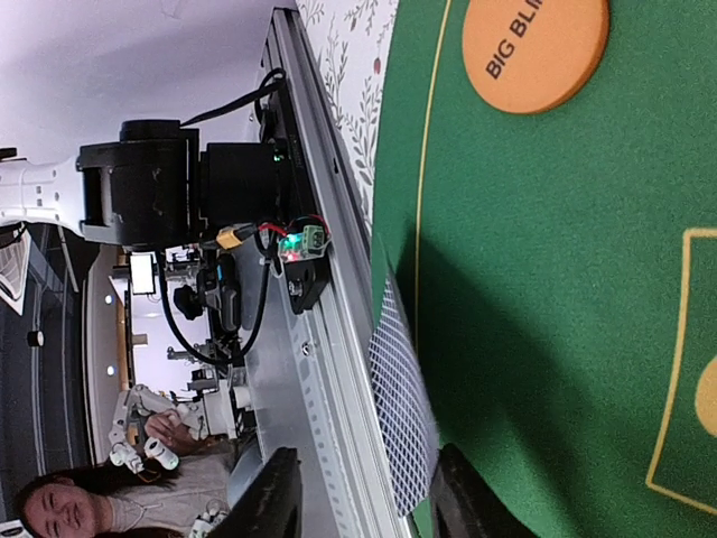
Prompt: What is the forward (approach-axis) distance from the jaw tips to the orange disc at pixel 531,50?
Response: 33 millimetres

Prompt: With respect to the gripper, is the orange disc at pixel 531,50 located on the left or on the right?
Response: right

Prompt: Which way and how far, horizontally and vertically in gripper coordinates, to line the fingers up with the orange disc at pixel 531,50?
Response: right by 42 millimetres, then up by 103 millimetres

